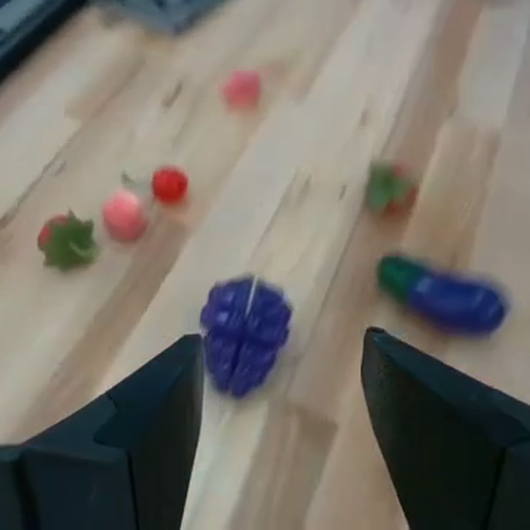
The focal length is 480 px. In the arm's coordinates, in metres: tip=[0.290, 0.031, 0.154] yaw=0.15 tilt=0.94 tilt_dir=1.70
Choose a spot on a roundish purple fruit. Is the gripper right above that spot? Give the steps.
Roundish purple fruit: at (246, 311)
Spot straight below the gripper: (252, 483)
Gap right in the picture ≈ -0.003 m
Gap up in the picture ≈ 0.074 m
Picture right, in the arm's axes = (cos(yaw), sin(yaw)) = (cos(0.15), sin(0.15)) = (0.989, 0.149)
Picture up, in the arm's axes = (-sin(yaw), cos(yaw)) = (-0.149, 0.989)
Move = gap right × picture right + gap up × picture up = -0.003 × (0.989, 0.149) + 0.074 × (-0.149, 0.989) = (-0.014, 0.073) m
Target = tip + move = (0.290, 0.031) + (-0.014, 0.073) = (0.276, 0.104) m
Length of the move = √((-0.014)² + 0.073²) = 0.074 m
Lined up (within 0.02 m)? 0.074 ≥ 0.02, so no
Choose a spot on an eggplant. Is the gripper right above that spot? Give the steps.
Eggplant: at (458, 301)
Spot straight below the gripper: (252, 483)
Gap right in the picture ≈ 0.115 m
Gap up in the picture ≈ 0.087 m
Picture right, in the arm's axes = (cos(yaw), sin(yaw)) = (cos(0.15), sin(0.15)) = (0.989, 0.149)
Picture up, in the arm's axes = (-sin(yaw), cos(yaw)) = (-0.149, 0.989)
Move = gap right × picture right + gap up × picture up = 0.115 × (0.989, 0.149) + 0.087 × (-0.149, 0.989) = (0.101, 0.103) m
Target = tip + move = (0.290, 0.031) + (0.101, 0.103) = (0.391, 0.134) m
Length of the move = √(0.101² + 0.103²) = 0.144 m
Lined up (within 0.02 m)? 0.144 ≥ 0.02, so no
